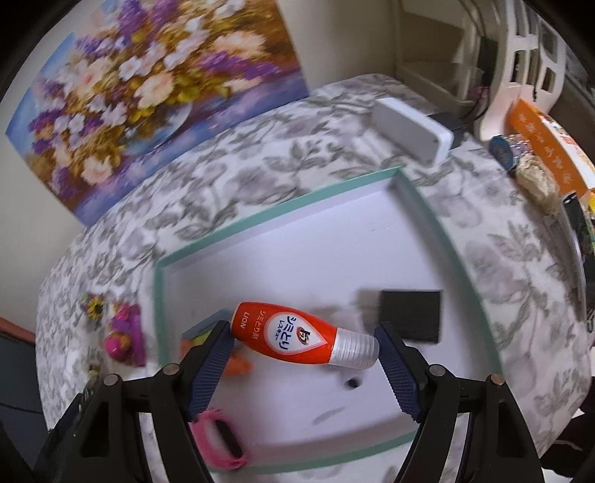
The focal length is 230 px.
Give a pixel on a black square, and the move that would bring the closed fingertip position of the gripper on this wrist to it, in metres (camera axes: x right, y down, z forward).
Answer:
[409,316], offset (0.077, 0.003, 0.021)

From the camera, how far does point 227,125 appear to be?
339 mm

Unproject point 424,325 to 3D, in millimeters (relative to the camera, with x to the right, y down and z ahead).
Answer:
(89, 46, 143)

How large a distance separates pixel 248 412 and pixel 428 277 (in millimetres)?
204

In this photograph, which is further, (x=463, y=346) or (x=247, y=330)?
(x=463, y=346)

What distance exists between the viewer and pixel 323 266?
0.209m

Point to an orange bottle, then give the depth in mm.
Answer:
[297, 337], 104 mm

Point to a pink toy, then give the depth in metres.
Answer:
(124, 334), 0.214 metres

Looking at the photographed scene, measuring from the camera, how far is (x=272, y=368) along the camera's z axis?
0.601ft

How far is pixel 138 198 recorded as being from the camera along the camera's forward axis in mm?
339

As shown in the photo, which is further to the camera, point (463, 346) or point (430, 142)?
point (430, 142)

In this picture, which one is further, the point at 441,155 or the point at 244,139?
the point at 244,139

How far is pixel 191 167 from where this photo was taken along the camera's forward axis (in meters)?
0.324

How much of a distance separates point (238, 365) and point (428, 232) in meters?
0.206

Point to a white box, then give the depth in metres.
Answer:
(412, 130), 0.213 metres

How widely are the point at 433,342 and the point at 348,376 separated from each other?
74mm

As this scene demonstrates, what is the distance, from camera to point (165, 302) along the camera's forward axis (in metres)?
0.220

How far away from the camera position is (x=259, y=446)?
0.511 ft

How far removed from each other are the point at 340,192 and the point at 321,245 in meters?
0.056

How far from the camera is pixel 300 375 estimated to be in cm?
17.6

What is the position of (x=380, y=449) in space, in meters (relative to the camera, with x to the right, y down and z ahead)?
(0.058, 0.138, 0.118)
